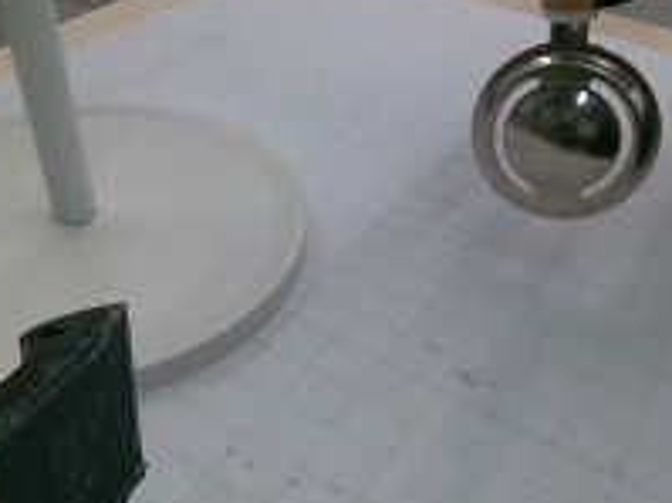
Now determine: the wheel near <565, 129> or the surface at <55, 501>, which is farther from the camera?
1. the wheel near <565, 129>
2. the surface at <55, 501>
1. the wheel near <565, 129>
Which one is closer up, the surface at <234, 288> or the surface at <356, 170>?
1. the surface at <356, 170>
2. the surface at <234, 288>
2. the surface at <234, 288>
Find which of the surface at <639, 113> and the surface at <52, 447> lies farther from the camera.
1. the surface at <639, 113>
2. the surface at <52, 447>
1. the surface at <639, 113>
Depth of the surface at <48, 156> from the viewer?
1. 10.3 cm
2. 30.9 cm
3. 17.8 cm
2. 30.9 cm
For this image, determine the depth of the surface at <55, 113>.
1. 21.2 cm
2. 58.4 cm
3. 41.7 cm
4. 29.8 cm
4. 29.8 cm
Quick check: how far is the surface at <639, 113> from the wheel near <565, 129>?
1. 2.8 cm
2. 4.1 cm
1. 2.8 cm
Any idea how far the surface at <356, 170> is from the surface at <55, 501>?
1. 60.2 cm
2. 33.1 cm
2. 33.1 cm
